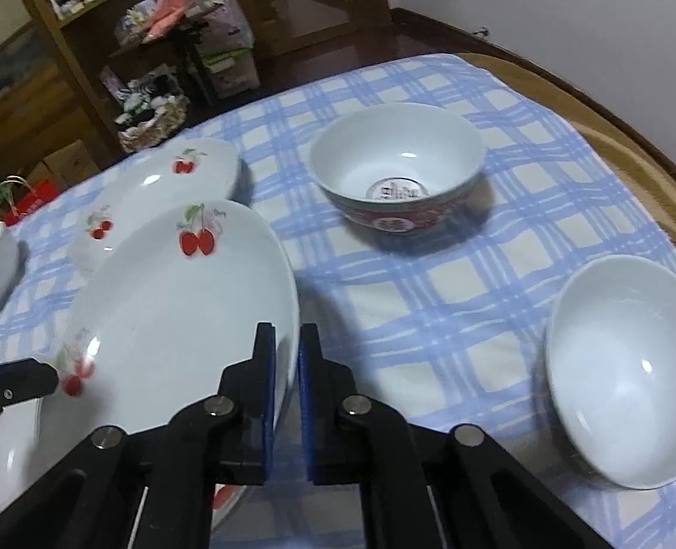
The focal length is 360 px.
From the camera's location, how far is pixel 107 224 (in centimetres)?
32.1

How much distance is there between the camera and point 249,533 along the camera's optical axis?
14.6 centimetres

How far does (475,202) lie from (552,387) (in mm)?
154

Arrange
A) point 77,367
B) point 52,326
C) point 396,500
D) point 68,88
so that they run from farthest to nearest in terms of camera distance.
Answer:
point 68,88 > point 52,326 > point 77,367 > point 396,500

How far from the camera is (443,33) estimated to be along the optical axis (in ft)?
4.65

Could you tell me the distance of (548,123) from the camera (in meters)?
0.28

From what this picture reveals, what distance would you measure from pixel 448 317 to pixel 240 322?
0.11 meters

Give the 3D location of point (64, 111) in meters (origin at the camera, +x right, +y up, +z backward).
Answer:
(-1.064, 0.635, -1.025)

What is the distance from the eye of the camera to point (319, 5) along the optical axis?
191.0 centimetres

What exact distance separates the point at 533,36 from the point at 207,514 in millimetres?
1431

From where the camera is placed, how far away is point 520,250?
0.21m

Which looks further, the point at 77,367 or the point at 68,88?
the point at 68,88

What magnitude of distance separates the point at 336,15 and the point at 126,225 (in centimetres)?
204.5

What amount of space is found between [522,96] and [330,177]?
240 mm

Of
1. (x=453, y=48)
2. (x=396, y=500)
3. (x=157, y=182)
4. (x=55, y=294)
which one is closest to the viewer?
(x=396, y=500)

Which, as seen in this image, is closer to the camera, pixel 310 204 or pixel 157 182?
pixel 310 204

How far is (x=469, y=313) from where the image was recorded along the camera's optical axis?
19.3cm

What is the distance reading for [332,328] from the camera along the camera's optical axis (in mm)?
203

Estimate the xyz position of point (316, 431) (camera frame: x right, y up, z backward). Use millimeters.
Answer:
(-4, -35, -76)

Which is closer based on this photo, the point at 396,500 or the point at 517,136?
the point at 396,500

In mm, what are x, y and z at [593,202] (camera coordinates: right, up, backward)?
(196, 48, -222)

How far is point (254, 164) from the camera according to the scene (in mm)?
320

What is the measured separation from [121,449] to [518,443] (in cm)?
16.6
